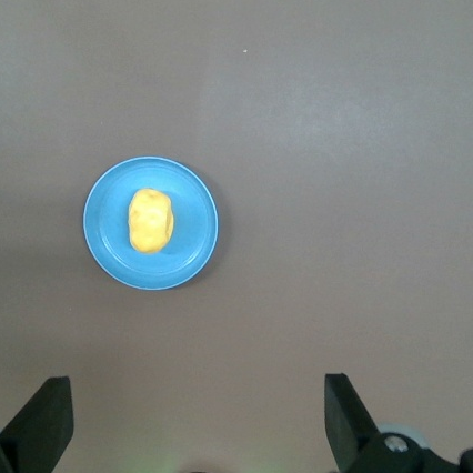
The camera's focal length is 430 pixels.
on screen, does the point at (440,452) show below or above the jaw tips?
below
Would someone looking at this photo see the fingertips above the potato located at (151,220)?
no
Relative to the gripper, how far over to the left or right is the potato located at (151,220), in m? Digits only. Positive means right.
-0.089
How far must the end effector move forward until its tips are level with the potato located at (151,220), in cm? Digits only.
43.5
